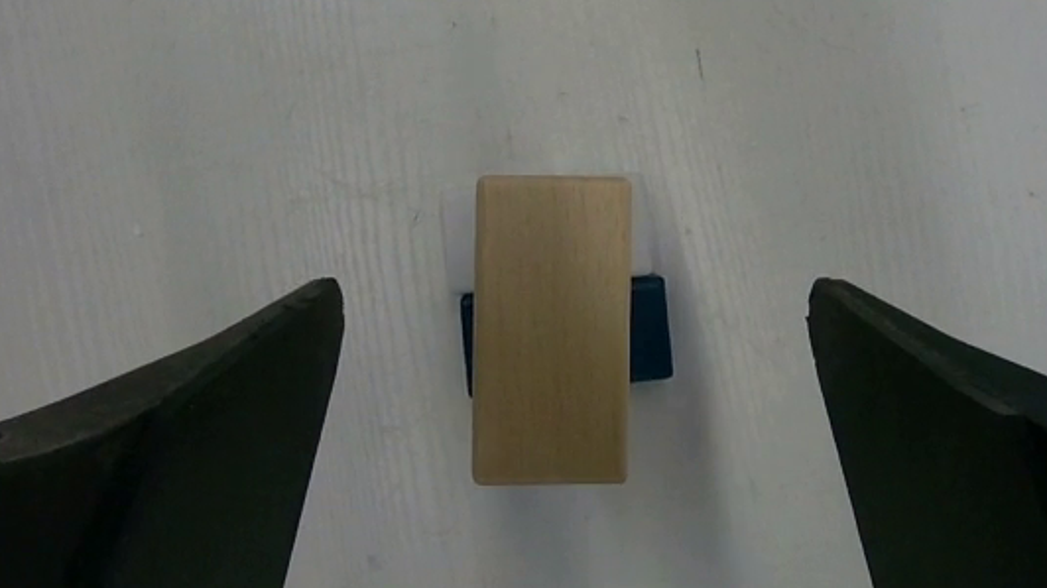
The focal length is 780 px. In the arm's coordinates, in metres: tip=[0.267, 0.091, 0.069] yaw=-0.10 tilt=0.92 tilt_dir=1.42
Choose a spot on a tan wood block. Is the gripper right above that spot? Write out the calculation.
Tan wood block: at (554, 235)
Going straight down, the gripper lands at: (581, 280)
Error right in the image ≈ -0.006 m
Error up in the image ≈ 0.008 m
Image right, in the arm's axes = (cos(yaw), sin(yaw)) = (cos(-0.10), sin(-0.10)) = (0.995, -0.100)
Image up, in the arm's axes = (-sin(yaw), cos(yaw)) = (0.100, 0.995)
Move = error right * image right + error up * image up = -0.006 * (0.995, -0.100) + 0.008 * (0.100, 0.995) = (-0.005, 0.009) m
New position = tip + move = (0.267, 0.091) + (-0.005, 0.009) = (0.262, 0.100) m
Distance to move = sqrt((-0.005)^2 + 0.009^2) = 0.010 m
Lined up (within 0.02 m)? 0.010 < 0.02, so yes
